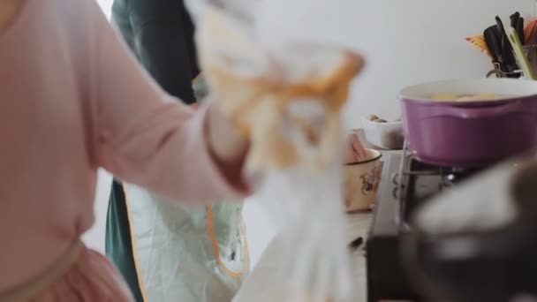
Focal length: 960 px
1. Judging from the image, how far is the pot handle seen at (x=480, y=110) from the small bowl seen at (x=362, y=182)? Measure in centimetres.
approx. 47.3 centimetres
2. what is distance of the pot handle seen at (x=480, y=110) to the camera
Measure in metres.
approx. 1.378 metres
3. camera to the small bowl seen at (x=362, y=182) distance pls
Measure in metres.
approx. 1.817 metres
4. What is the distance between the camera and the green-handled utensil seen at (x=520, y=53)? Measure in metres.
approx. 1.930 metres
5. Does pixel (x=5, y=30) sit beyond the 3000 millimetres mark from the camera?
nope
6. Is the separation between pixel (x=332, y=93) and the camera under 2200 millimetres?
yep
